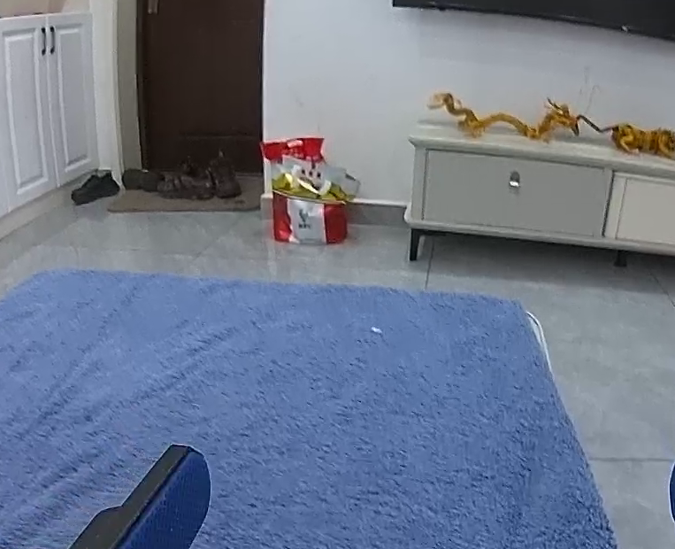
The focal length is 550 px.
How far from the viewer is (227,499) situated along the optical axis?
0.995ft

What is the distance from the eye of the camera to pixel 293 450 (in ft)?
1.122

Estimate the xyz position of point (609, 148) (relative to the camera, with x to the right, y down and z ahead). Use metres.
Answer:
(0.864, -0.421, 1.577)

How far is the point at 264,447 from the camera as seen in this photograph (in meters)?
0.344

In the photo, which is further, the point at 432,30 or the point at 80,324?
the point at 432,30

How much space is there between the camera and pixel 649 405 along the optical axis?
1.034 meters

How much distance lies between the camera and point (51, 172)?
2.341 m

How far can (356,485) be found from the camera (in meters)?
0.311

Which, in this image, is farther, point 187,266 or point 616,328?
point 187,266

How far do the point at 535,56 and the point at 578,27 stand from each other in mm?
183

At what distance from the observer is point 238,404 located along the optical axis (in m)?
0.385

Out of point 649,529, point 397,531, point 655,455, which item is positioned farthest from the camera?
point 655,455

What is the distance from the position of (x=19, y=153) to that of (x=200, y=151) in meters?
0.975

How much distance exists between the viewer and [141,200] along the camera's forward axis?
8.015 ft

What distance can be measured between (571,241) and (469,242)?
1.273 feet

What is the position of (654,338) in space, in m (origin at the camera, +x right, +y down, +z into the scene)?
(0.841, 0.171, 1.277)

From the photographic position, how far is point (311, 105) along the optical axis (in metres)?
1.906

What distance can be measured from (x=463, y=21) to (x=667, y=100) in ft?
2.504

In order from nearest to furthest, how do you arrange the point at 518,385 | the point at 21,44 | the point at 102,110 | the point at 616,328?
the point at 518,385 → the point at 616,328 → the point at 21,44 → the point at 102,110

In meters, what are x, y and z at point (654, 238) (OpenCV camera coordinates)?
(1.001, -0.123, 1.528)

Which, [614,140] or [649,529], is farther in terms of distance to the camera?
[614,140]

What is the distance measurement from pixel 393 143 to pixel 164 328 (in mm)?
1524

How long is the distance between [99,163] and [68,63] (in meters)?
0.585
